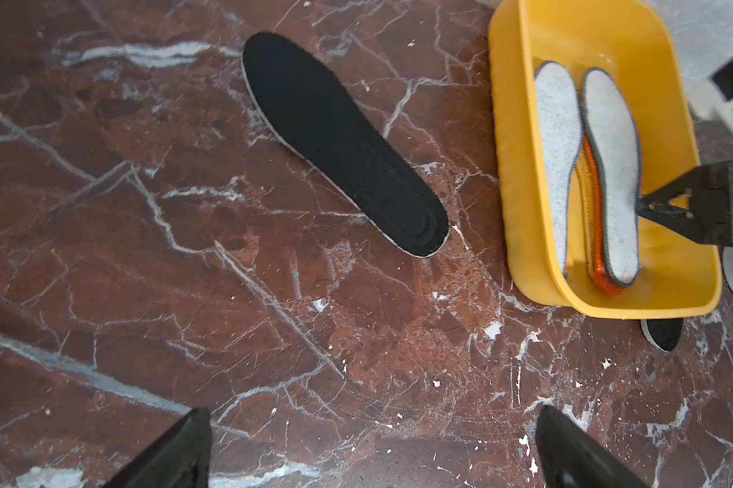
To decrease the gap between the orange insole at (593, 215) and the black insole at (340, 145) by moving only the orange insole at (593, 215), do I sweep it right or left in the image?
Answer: left
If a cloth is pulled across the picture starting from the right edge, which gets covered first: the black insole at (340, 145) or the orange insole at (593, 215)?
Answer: the orange insole
